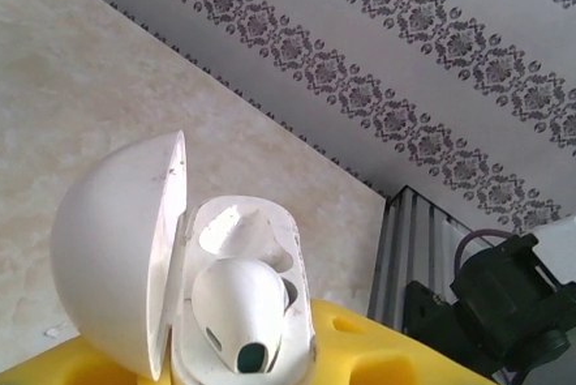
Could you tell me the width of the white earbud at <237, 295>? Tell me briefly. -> Just about 12 mm.
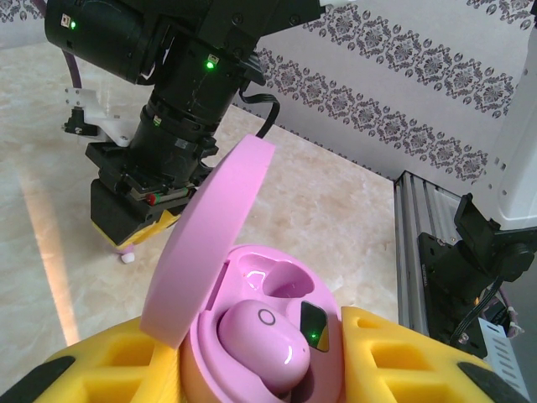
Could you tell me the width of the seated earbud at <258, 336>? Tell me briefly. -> Just about 13 mm.
